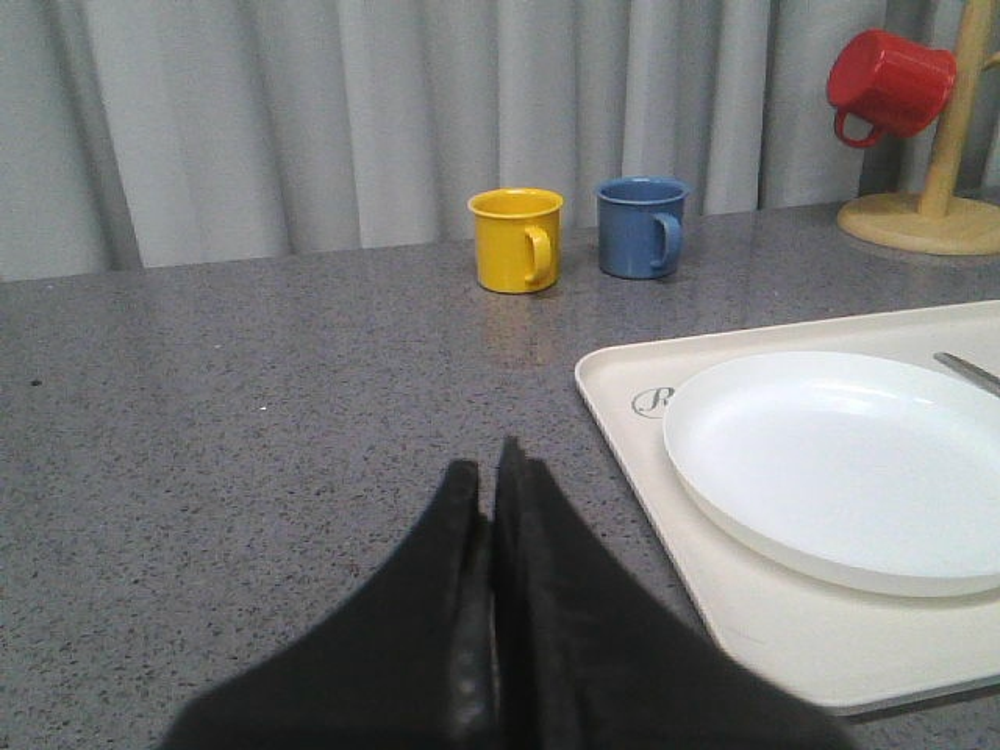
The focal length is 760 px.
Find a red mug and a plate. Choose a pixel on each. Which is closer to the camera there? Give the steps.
Red mug: at (891, 82), depth ≈ 61.6 cm
Plate: at (849, 467), depth ≈ 38.5 cm
Depths: 38.5 < 61.6
Closer to the camera: plate
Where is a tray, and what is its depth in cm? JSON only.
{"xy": [852, 652], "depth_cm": 28.8}
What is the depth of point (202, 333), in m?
0.571
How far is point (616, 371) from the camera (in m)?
0.486
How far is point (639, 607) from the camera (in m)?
0.077
